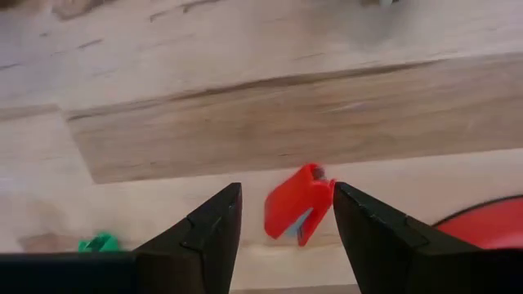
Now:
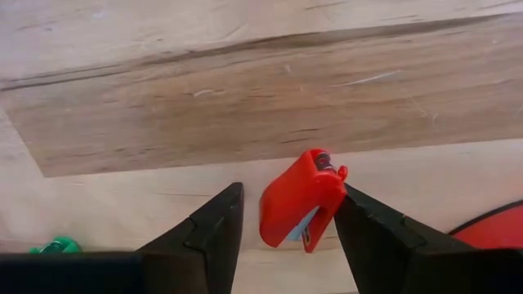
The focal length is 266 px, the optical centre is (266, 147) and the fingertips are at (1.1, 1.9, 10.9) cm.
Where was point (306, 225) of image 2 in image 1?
[300, 225]
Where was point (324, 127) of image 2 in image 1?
[313, 145]
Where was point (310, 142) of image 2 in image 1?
[303, 156]
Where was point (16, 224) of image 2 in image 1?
[70, 221]
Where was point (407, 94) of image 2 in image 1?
[375, 119]
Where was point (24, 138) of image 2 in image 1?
[83, 154]
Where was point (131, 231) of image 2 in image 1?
[159, 227]
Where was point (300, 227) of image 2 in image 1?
[296, 226]
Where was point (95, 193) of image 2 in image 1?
[132, 196]
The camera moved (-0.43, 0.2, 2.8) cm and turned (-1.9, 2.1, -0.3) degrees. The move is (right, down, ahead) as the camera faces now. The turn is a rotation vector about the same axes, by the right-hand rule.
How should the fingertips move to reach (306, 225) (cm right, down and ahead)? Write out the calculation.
Same point in image 1: (300, 225)
Lens distortion: small
With the camera's turn undone = (300, 225) rotated by (1.9, -2.1, 0.3) degrees = (289, 215)
Disparity in x = 289 - 306 = -17 px
Pixels from centre = 289 - 266 = 23 px
Depth = (focal length * move right - pixels from centre * move ahead) / disparity = (266 * (-0.43) - 23 * 2.8) / (-17) = (-114.38 - 64.4) / (-17) = -178.78 / (-17) = 10.5 cm
Right of the camera = (x - centre x) * depth / focal length = (306 - 266) * 10.5 / 266 = 1.6 cm
Down from the camera = (y - centre y) * depth / focal length = (225 - 147) * 10.5 / 266 = 3.1 cm
From the fingertips = (right, down, depth) - fingertips = (1.6, 3.1, 10.5) - (1.1, 1.9, 10.9) = (0.5, 1.2, -0.4) cm
Would closing now pinch that exact spot? maybe
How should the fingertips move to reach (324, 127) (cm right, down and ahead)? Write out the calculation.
Same point in image 1: (313, 145)
Lens distortion: small
With the camera's turn undone = (313, 145) rotated by (1.9, -2.1, 0.3) degrees = (303, 136)
Disparity in x = 303 - 324 = -21 px
Pixels from centre = 303 - 266 = 37 px
Depth = (focal length * move right - pixels from centre * move ahead) / disparity = (266 * (-0.43) - 37 * 2.8) / (-21) = (-114.38 - 103.6) / (-21) = -217.98 / (-21) = 10.4 cm
Right of the camera = (x - centre x) * depth / focal length = (324 - 266) * 10.4 / 266 = 2.3 cm
Down from the camera = (y - centre y) * depth / focal length = (127 - 147) * 10.4 / 266 = -0.8 cm
From the fingertips = (right, down, depth) - fingertips = (2.3, -0.8, 10.4) - (1.1, 1.9, 10.9) = (1.2, -2.7, -0.5) cm
Would closing now pinch that exact spot? no
